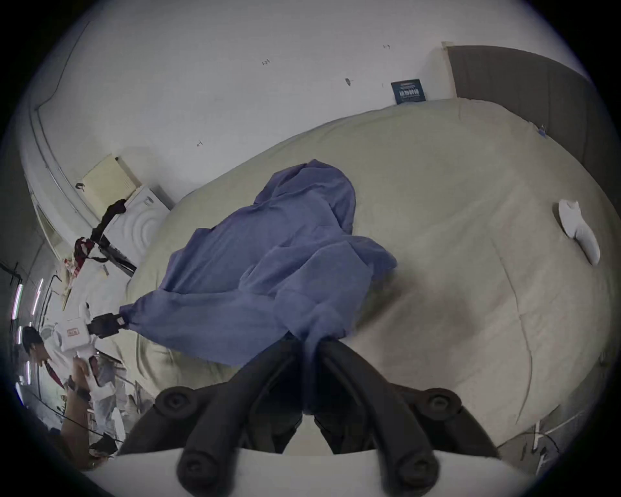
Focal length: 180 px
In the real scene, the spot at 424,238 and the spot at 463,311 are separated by 10.9 cm, point to point.
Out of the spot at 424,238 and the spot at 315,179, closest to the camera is the spot at 424,238.
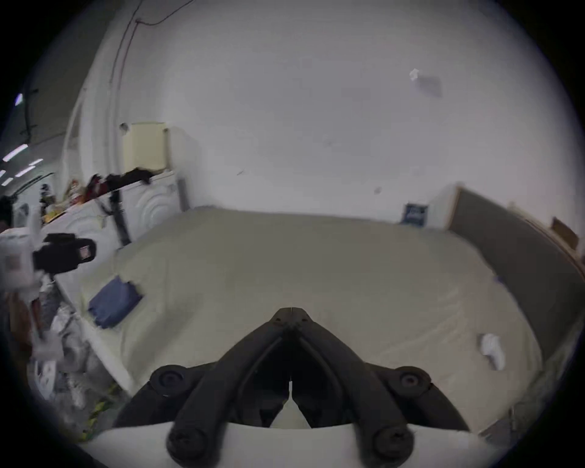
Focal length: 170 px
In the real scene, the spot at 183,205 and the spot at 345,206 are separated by 145.9 cm, point to point.
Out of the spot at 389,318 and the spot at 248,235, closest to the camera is the spot at 389,318.
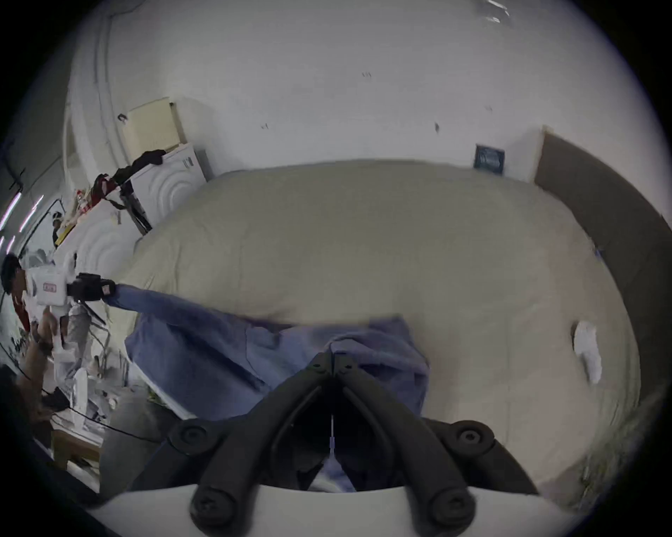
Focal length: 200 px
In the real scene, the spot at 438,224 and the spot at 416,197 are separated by 15.3 cm, point to point.
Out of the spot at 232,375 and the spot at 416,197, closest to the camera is the spot at 232,375.
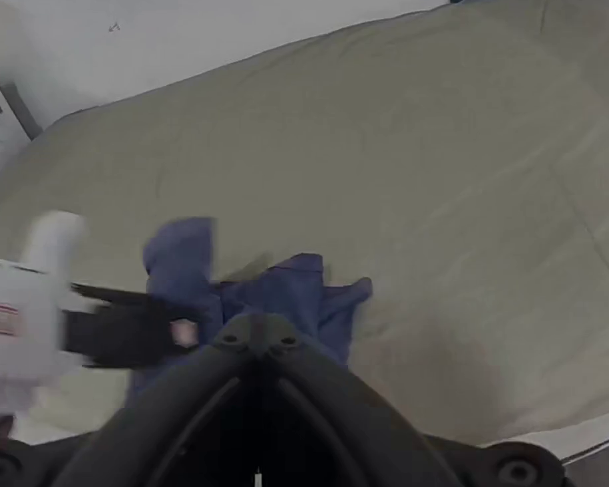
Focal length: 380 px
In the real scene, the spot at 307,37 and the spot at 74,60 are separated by 95.0 cm, point to point.
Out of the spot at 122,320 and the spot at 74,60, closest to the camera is the spot at 122,320.
